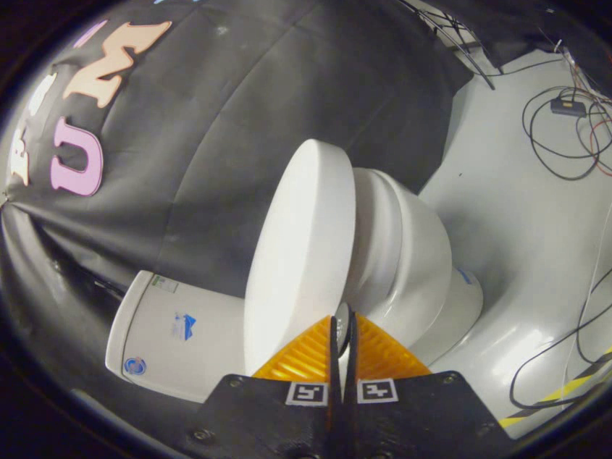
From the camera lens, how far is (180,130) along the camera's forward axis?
0.550 m

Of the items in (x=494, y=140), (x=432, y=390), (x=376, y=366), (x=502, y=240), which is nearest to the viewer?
(x=432, y=390)

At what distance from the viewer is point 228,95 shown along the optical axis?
0.510 meters

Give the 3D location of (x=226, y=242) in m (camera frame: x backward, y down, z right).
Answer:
(-0.778, 0.049, -0.273)

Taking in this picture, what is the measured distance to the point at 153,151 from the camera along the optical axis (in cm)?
57.1

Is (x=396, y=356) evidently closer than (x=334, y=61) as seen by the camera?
Yes

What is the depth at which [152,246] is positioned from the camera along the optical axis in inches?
29.78

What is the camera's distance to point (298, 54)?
1.486 ft

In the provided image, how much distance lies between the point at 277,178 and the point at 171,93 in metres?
0.453

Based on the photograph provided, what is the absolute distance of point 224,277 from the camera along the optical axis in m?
0.869

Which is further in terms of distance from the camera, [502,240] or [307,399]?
[502,240]

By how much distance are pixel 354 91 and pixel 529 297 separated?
2.323ft

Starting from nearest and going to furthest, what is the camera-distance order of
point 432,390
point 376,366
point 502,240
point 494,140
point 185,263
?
1. point 432,390
2. point 376,366
3. point 502,240
4. point 494,140
5. point 185,263

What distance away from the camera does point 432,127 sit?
24.16 inches

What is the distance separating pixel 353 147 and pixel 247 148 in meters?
0.298

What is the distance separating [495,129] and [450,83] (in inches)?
10.61

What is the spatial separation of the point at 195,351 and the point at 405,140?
2.670 ft

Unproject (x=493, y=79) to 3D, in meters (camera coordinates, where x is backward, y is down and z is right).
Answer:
(-0.511, -0.685, 0.693)

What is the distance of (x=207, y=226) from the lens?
737 millimetres

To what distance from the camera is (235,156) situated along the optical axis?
2.015 feet

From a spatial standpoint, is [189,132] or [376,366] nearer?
[376,366]

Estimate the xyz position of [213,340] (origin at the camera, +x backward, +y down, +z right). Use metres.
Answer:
(-0.401, 0.250, -0.194)

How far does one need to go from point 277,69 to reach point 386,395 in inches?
27.24
